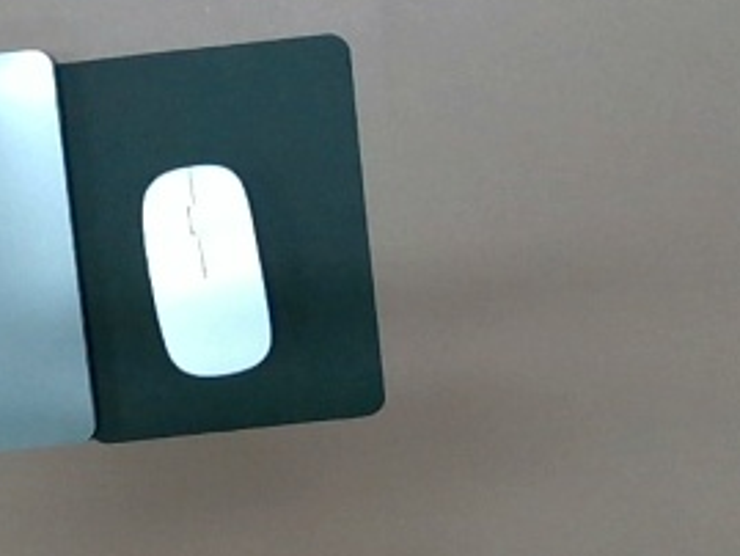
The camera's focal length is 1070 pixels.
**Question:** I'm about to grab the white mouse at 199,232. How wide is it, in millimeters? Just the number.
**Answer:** 57

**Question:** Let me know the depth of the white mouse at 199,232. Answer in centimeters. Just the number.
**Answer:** 56.1

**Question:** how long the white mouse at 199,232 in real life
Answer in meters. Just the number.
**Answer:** 0.112

